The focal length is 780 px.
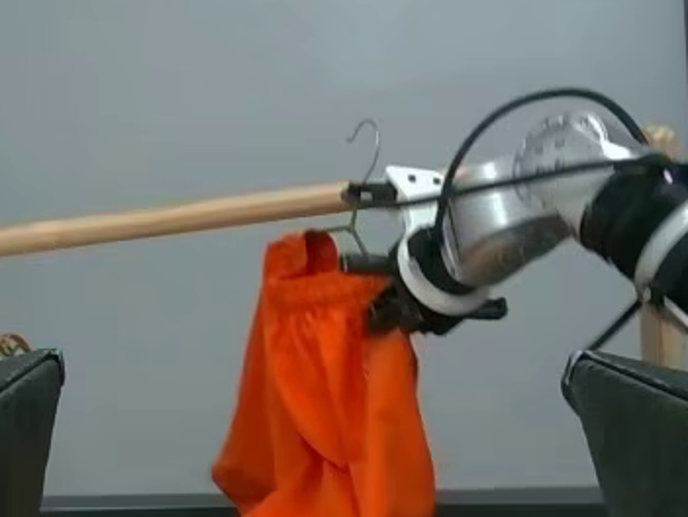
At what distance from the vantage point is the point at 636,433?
0.092 meters

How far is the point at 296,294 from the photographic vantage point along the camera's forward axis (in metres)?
0.556

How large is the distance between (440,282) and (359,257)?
6.6 centimetres

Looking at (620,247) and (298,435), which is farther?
(298,435)

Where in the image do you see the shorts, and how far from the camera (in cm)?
(332, 492), 57.2 cm

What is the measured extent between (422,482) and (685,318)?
20.1 centimetres

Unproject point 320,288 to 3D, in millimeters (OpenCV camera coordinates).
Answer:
(-17, 22, 551)

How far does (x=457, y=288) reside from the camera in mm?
510

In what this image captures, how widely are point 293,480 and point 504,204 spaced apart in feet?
0.925

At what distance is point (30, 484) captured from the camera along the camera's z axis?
84mm

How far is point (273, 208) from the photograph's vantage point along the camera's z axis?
0.665 metres

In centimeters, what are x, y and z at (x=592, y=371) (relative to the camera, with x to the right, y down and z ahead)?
(3.2, 1.5, 10.5)

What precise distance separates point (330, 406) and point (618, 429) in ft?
1.522

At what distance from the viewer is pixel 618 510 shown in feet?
0.320

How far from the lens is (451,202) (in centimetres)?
48.5

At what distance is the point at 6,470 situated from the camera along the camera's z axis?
75 mm
